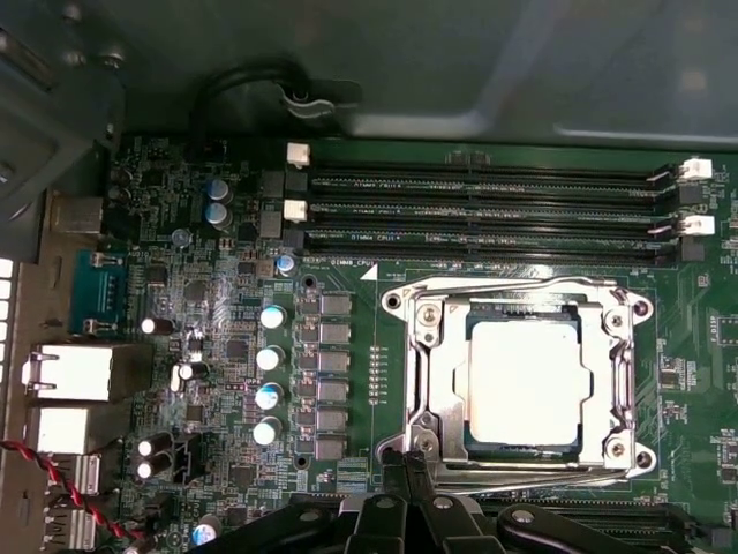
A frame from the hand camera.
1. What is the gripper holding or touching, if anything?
The gripper doesn't appear to be holding anything, though its tip is near the corner of the processor socket and it's unclear whether they touch.
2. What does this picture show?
It shows the inside of a computer case from above, with a green motherboard and a black gripper at the bottom edge.
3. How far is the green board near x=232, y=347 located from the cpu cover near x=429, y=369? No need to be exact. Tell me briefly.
roughly 73 mm
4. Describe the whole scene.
A green circuit board sits inside a dark computer case, with a shiny square processor held in a metal socket frame. Long black memory slots with white and black end clips run above the socket, and more slots are partly visible below it. Metal connectors and a twisted red and black wire are on the left, and a black gripper reaches in from the bottom.
